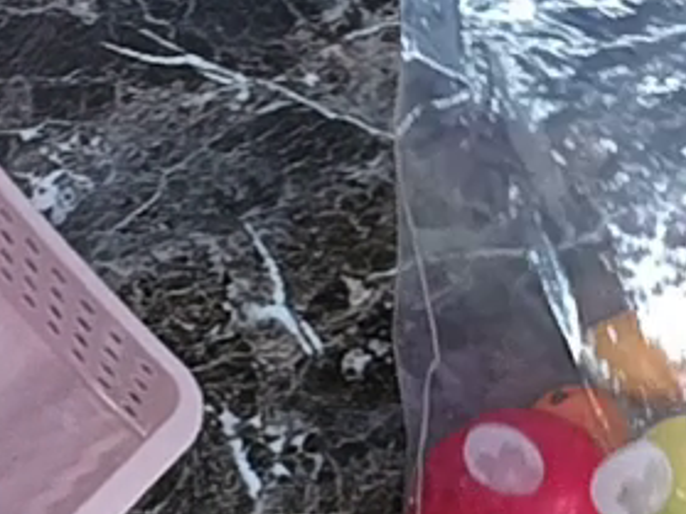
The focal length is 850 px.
camera depth of point (158, 293): 37 centimetres
true distance point (227, 183) to point (355, 438): 14 centimetres
estimated depth of point (227, 183): 41 centimetres
point (333, 261) camera depth: 41 centimetres
point-to-point distance point (131, 261)–point (333, 261): 10 centimetres
distance from camera to point (55, 57): 41 centimetres
